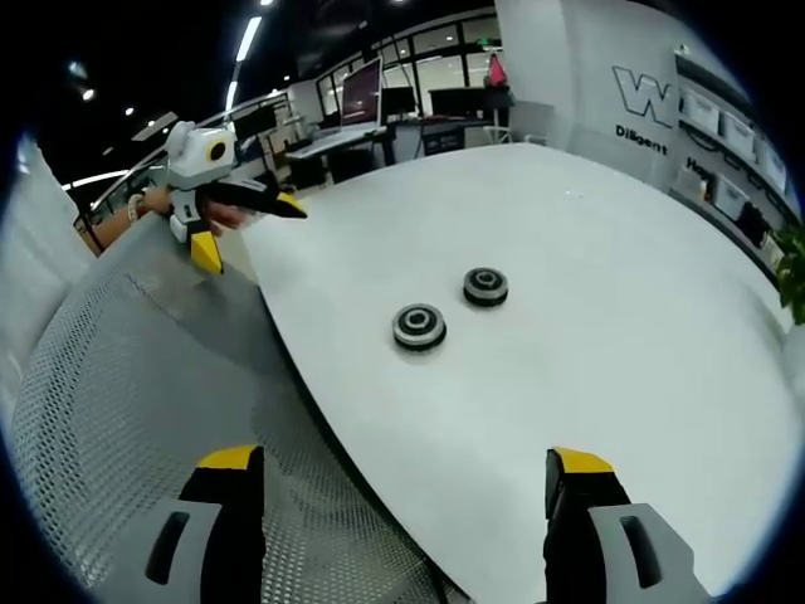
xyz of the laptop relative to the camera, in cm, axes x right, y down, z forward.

(-13.9, -68.8, 62.6)

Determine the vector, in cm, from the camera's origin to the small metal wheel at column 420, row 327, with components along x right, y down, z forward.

(1.2, 0.5, 20.4)

